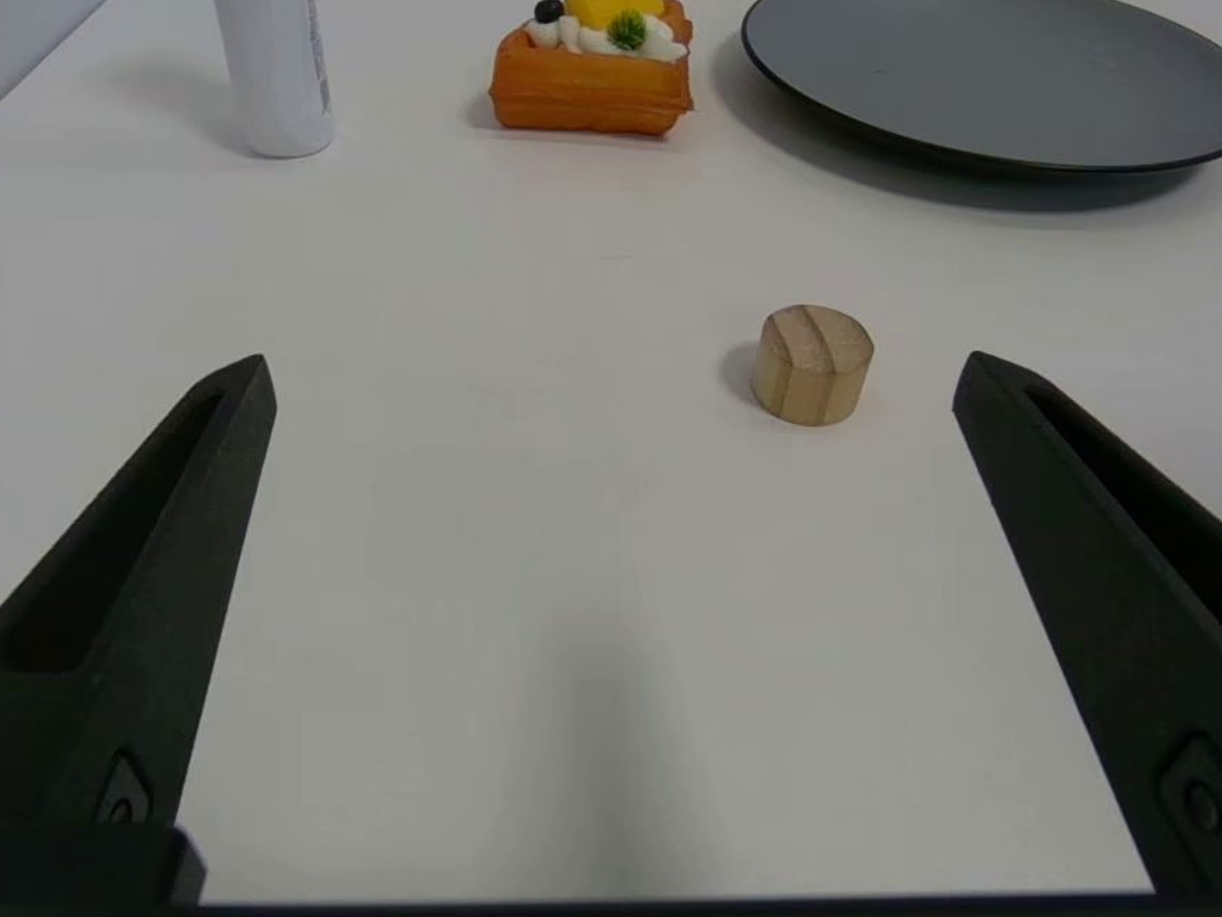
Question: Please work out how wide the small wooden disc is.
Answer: 3.1 cm

